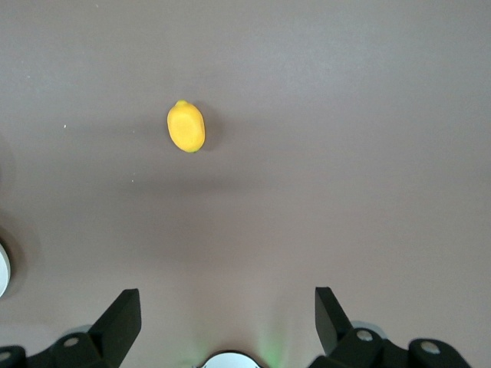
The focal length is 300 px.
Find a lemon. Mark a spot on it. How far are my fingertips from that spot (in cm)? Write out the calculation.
Where the fingertips would meet: at (227, 293), depth ~ 16.4 cm
Lemon: at (185, 118), depth ~ 49.9 cm
Forward = object depth - fingertip depth = 49.9 - 16.4 = 33.5 cm
Right of the fingertips ~ -9.4 cm
Down from the fingertips ~ -17.2 cm
Distance = sqrt(forward**2 + right**2 + down**2) = sqrt(33.5**2 + (-9.4)**2 + (-17.2)**2) = 38.8 cm
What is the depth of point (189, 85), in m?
0.53
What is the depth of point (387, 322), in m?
0.68
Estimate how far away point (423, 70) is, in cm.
51.0
